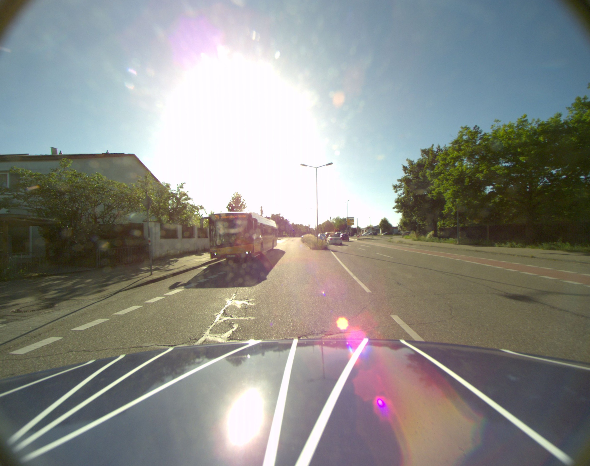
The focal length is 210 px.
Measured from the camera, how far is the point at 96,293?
6240 mm

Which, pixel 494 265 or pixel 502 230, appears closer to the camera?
pixel 494 265

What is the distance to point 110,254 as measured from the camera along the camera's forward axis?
12.0 metres

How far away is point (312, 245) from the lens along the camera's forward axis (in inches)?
796

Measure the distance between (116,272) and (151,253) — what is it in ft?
9.93

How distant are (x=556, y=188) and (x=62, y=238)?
3243 centimetres

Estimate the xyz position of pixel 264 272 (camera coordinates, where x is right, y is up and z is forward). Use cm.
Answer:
(-144, -167, 944)

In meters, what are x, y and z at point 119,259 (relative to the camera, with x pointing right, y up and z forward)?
(-9.43, -1.28, 11.06)

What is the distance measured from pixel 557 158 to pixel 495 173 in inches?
144

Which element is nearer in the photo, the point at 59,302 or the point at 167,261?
the point at 59,302

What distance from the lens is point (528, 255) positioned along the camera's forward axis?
41.9 ft

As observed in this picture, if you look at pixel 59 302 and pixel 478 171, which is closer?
pixel 59 302

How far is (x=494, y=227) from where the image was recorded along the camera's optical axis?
71.3ft

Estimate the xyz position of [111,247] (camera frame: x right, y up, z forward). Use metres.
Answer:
(-9.42, -0.60, 10.59)

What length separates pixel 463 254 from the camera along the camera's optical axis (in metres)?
14.6

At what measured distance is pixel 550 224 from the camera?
1596 centimetres

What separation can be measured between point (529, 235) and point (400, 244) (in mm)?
11603

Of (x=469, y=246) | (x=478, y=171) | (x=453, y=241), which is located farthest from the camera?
(x=453, y=241)

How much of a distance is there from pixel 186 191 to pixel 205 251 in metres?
5.68

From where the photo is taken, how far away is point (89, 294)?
6.18 metres

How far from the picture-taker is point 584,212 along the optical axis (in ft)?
53.9

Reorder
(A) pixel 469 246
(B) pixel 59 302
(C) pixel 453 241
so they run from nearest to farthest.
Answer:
(B) pixel 59 302 < (A) pixel 469 246 < (C) pixel 453 241

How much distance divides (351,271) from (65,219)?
533 inches
